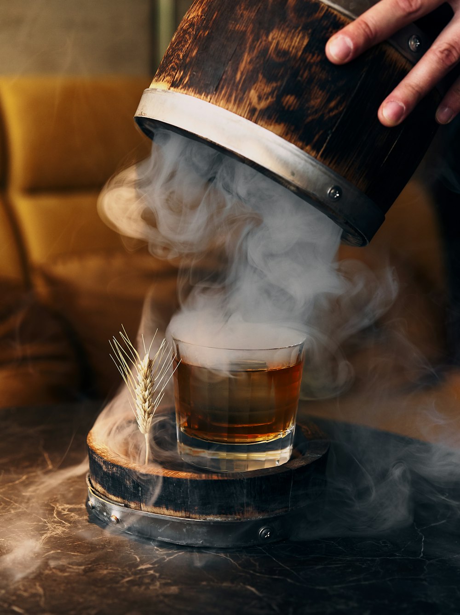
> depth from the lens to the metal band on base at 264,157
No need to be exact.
23 inches.
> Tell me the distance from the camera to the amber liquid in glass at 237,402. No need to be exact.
26 inches.
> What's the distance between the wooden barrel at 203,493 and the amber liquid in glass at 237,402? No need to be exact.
3 inches.
